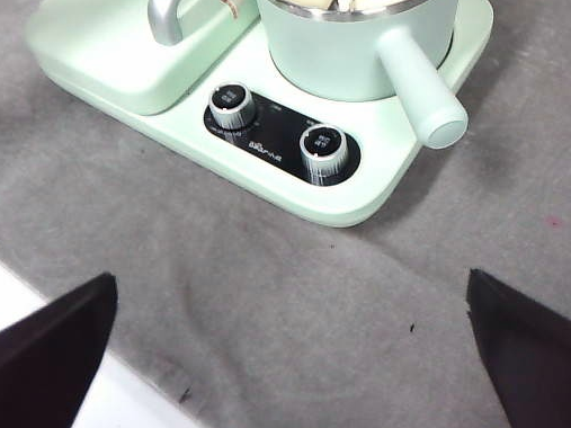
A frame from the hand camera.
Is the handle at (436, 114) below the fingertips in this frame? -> No.
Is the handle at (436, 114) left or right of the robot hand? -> My answer: right.
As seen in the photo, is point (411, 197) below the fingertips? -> No.
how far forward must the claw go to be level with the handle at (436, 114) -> About 18 cm, forward only.
